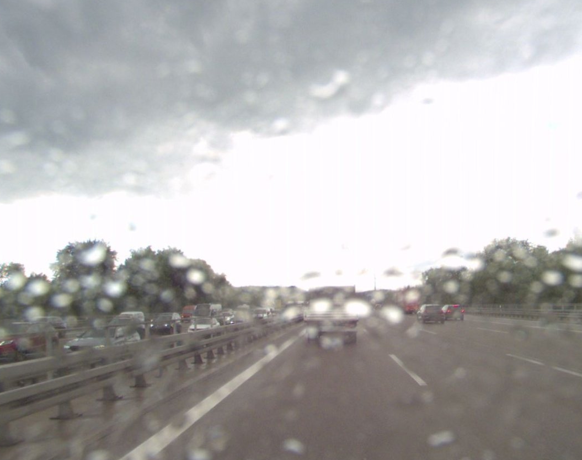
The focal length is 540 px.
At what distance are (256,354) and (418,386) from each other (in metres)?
8.11

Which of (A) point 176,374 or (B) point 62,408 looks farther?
(A) point 176,374

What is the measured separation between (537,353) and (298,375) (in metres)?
8.06

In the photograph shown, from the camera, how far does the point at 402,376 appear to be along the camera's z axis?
10833mm

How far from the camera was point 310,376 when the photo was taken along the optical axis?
11167 millimetres

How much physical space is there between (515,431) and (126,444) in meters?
4.46

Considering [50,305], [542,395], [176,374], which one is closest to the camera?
[542,395]

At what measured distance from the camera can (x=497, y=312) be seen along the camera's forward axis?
58.2m

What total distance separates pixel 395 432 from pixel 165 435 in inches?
106

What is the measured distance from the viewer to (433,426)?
6.21 metres

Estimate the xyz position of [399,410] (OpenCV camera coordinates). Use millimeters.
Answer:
(1596, 2579, 7414)

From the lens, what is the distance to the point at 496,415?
6.78 m

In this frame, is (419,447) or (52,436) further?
(52,436)

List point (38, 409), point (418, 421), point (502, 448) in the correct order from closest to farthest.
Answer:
1. point (502, 448)
2. point (38, 409)
3. point (418, 421)

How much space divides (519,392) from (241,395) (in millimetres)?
4734

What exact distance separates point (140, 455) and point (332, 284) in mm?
16358

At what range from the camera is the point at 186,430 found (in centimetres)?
643

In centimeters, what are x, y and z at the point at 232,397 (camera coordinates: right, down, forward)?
(-96, 279, 880)

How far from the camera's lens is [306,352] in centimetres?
1711

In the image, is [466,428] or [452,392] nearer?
[466,428]

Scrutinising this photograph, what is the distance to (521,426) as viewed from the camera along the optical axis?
6.12m

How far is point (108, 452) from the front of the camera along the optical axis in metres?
5.40

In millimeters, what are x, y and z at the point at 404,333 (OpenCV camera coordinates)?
(6025, 5396, 27252)
